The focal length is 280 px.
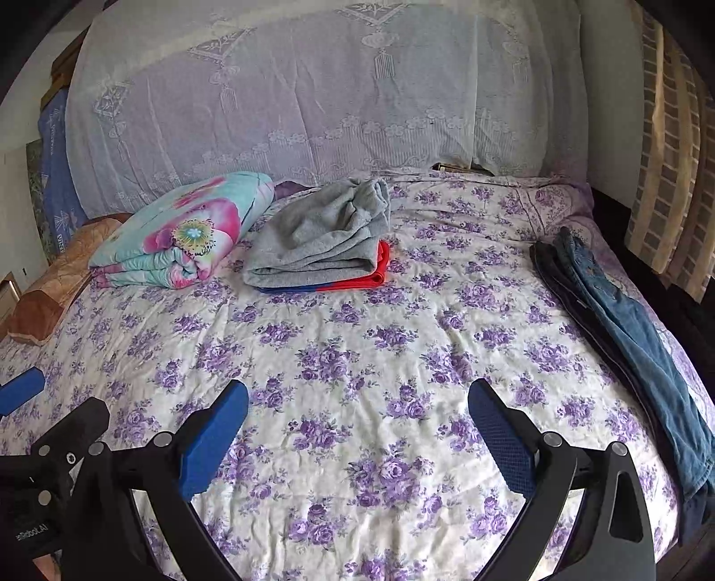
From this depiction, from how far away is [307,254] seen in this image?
42.0cm

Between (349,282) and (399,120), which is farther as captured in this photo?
(399,120)

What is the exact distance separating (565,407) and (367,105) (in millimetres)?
770

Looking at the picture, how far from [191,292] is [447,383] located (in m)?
0.451

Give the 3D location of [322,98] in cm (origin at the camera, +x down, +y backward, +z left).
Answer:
(-55.9, -59.0, 9.8)

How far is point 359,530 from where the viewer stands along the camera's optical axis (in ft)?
0.589

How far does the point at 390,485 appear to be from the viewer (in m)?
0.215

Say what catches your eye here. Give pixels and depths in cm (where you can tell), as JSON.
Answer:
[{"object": "lace cover", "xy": [312, 90]}, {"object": "folded floral quilt", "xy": [178, 236], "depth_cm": 42.5}, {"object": "purple-flowered bedsheet", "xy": [357, 357], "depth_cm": 34.3}, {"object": "blue jeans", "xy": [634, 339]}, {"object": "folded grey garment", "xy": [322, 241], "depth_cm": 41.9}]

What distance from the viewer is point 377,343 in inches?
14.08

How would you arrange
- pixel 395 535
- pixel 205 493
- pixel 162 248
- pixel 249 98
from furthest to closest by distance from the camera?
pixel 249 98 > pixel 162 248 > pixel 205 493 > pixel 395 535

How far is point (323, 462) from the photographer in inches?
9.35

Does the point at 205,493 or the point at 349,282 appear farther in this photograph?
the point at 349,282

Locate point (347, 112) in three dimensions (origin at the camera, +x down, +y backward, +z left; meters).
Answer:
(-0.517, -0.611, 0.031)

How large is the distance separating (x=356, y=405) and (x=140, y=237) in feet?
1.867

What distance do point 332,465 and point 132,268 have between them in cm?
58.7

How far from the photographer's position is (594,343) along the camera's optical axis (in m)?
0.322

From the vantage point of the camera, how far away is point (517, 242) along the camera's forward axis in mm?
585

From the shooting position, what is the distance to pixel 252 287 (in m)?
0.475
